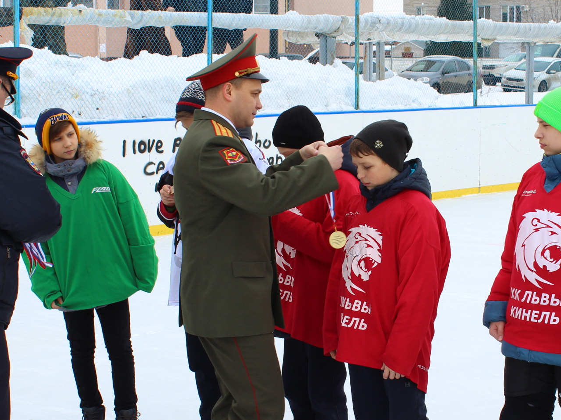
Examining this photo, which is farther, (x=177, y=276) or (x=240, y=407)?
(x=177, y=276)

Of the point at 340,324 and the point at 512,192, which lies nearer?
the point at 340,324

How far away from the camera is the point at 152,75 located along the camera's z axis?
10.8 metres

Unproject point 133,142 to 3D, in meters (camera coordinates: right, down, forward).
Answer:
(-1.44, -0.67, 9.84)

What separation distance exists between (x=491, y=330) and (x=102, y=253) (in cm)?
176

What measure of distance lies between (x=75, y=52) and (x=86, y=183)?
21.5ft

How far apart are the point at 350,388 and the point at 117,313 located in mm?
1241

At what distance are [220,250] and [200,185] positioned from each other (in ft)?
0.71

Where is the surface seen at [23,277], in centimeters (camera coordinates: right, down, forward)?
(-215, 56, 838)

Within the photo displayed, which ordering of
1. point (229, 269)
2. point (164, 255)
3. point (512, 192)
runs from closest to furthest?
point (229, 269)
point (164, 255)
point (512, 192)

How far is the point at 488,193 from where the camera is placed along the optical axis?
13.4 metres

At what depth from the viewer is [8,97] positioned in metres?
3.15

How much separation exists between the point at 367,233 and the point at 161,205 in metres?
1.24

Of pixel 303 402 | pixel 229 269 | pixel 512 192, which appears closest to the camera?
pixel 229 269

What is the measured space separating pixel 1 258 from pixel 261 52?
11.1 metres

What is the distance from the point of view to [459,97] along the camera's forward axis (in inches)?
596

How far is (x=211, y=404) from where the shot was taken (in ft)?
13.2

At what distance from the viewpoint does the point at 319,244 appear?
11.6 feet

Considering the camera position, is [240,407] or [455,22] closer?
[240,407]

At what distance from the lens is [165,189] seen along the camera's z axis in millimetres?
4151

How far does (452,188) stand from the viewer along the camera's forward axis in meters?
13.2

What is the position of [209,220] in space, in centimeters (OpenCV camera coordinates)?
(-22, 3, 314)

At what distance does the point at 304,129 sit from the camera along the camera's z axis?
3544 millimetres
